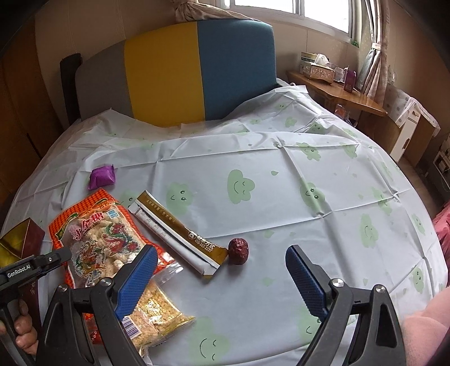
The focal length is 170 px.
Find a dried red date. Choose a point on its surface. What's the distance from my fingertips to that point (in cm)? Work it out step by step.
Where the fingertips would meet: at (222, 244), depth ≈ 12.9 cm
Dried red date: at (238, 247), depth ≈ 19.7 cm
Forward = object depth − fingertip depth = 19.7 − 12.9 = 6.8 cm
Right of the fingertips ≈ 1.9 cm
Down from the fingertips ≈ 2.3 cm
Total distance = √(forward² + right² + down²) = √(6.8² + 1.9² + 2.3²) = 7.4 cm
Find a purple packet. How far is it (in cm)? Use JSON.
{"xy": [103, 176], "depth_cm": 27.6}
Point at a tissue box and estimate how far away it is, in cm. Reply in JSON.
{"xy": [313, 70], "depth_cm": 67.9}
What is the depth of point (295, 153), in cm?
32.4
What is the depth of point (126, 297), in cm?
6.3
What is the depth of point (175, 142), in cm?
36.3
